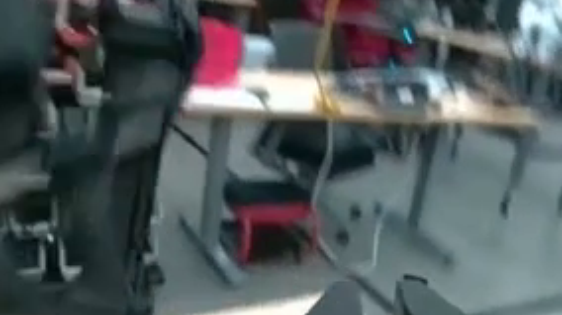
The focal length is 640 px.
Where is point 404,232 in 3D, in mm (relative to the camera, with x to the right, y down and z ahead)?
(659, 402, 3356)

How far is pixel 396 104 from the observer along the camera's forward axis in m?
2.635

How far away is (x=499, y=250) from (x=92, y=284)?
10.319 ft

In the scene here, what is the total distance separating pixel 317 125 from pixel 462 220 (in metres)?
1.287

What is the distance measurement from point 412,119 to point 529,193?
211.7 cm

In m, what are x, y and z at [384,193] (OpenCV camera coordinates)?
(0.623, 0.216, 3.794)

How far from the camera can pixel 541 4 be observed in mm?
3635

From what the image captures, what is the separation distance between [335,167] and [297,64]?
534 mm

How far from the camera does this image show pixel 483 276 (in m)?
3.051

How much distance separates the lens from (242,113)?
90.97 inches

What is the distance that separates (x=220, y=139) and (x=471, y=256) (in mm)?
1481

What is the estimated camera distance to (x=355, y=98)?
269.7 cm

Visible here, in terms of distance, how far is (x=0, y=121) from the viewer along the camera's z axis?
0.978ft

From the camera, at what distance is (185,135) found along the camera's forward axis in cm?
418.0

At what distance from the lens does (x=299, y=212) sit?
9.121 feet

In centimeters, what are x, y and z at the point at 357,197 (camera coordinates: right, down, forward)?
(44.6, 23.4, 370.5)

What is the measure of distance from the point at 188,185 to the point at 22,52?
10.536ft

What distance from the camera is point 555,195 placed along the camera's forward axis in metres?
4.378
